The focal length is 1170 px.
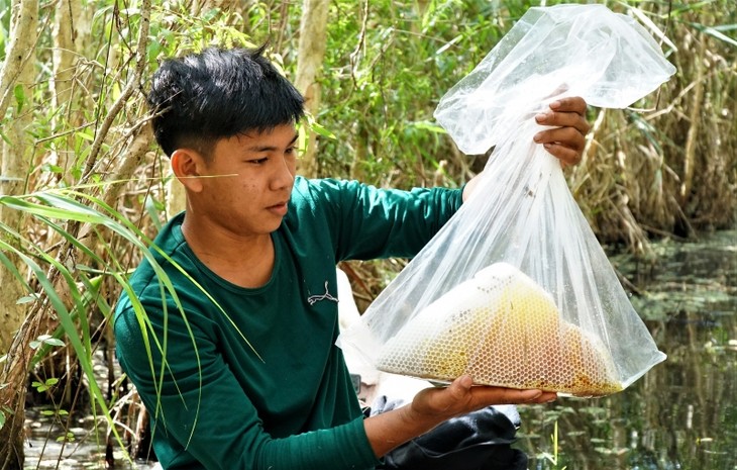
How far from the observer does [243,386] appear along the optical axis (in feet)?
6.44

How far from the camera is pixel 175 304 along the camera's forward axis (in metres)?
1.88

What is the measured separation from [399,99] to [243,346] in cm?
247

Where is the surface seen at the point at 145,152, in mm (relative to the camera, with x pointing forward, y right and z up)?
(2410, -460, 171)

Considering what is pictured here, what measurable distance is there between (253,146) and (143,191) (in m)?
1.67

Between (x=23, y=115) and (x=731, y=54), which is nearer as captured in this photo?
(x=23, y=115)

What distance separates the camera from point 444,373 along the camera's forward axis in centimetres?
175

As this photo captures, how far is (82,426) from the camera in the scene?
3.78 m

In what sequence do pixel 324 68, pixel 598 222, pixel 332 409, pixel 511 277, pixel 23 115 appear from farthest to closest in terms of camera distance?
pixel 598 222 → pixel 324 68 → pixel 23 115 → pixel 332 409 → pixel 511 277

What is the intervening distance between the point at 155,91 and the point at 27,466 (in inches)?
66.4

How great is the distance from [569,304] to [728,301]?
4.32 m

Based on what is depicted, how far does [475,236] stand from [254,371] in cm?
44

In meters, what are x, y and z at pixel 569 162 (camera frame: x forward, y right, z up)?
(1.92, 0.33, 0.12)

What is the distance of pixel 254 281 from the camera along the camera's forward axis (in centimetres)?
201

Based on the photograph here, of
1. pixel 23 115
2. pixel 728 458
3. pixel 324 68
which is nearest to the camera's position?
pixel 23 115

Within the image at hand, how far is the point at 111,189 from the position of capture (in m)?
2.40

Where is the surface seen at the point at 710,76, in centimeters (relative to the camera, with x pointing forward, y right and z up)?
(735, 216, 100)

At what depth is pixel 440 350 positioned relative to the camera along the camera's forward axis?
175 cm

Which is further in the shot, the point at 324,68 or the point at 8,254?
the point at 324,68

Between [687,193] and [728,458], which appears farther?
[687,193]

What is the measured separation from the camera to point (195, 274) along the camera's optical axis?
6.34ft

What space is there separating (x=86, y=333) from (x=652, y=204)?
265 inches

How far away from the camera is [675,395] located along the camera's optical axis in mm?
4227
